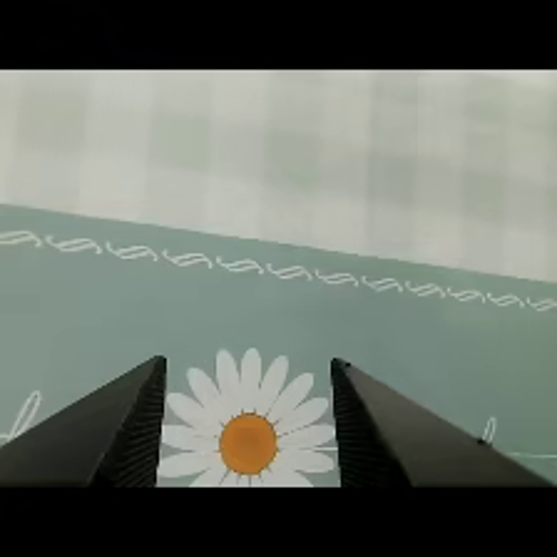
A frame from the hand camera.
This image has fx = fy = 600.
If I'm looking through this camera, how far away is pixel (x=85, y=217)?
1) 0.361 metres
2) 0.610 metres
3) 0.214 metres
1
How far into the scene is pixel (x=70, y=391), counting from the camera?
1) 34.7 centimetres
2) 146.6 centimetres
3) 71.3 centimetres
1
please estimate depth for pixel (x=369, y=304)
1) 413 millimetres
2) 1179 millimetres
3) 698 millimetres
1
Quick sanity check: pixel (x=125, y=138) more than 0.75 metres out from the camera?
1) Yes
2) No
2
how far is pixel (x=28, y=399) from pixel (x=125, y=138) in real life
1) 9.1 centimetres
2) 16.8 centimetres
2
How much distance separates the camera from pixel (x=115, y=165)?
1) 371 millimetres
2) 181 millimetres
1
